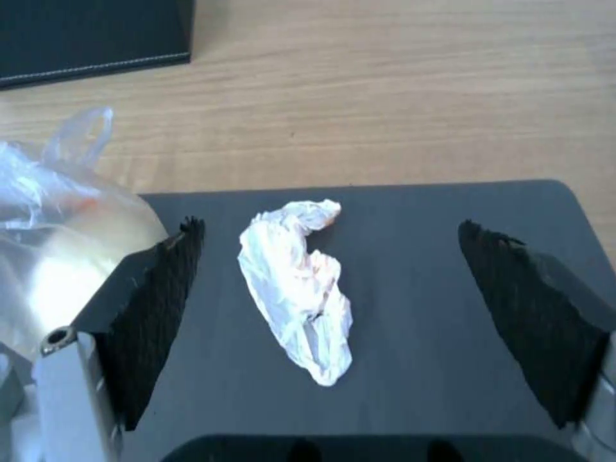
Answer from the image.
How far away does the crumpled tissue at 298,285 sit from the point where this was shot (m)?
Roughly 0.20 m.
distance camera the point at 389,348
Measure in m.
It's 0.20 m away.
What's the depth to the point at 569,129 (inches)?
Maybe 12 in.
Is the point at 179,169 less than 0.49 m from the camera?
yep
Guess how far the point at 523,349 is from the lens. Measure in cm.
That's 9 cm.
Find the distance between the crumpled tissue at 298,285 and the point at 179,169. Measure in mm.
About 143 mm apart.
